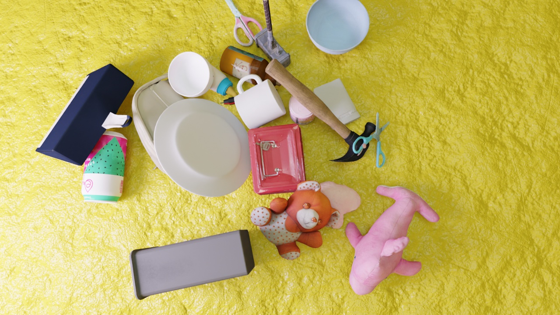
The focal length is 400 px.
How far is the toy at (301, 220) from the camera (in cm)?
89.3
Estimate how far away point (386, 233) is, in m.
0.81
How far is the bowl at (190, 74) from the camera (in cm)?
95.1
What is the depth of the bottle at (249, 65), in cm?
98.8
